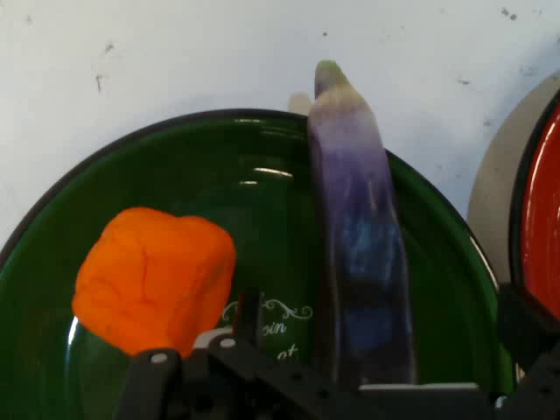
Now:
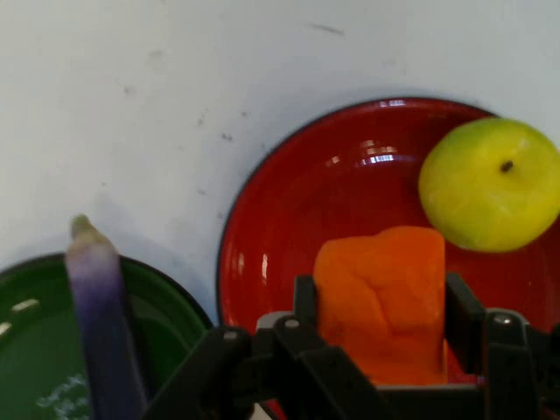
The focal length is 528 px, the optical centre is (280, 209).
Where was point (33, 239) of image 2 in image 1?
[216, 89]
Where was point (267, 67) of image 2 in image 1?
out of view
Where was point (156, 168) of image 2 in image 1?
[401, 34]
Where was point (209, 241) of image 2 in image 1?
[468, 154]
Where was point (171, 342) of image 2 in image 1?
[415, 281]
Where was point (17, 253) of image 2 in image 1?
[191, 103]
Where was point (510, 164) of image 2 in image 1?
out of view
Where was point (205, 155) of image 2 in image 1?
[474, 32]
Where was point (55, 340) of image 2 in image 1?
[237, 237]
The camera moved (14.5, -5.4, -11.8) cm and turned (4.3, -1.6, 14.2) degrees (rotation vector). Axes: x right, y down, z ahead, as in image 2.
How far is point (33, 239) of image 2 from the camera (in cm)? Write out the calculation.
Same point in image 1: (216, 89)
Lens distortion: small
Corrected for the turn = (216, 89) rotated by (-4.3, 1.6, -14.2) degrees = (209, 147)
Parallax in x = 209 − 33 = 176 px
Pixels from centre = 209 − 280 = -71 px
Depth = (focal length × move right − pixels from centre × move ahead) ÷ parallax = (528 × 14.5 − (-71) × (-11.8)) ÷ 176 = (7656 − 837.8) ÷ 176 = 6818.2 ÷ 176 = 38.7 cm
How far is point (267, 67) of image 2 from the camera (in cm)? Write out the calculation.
Same point in image 1: out of view, so can't triangulate
Depth by eye ≈ 42.3 cm
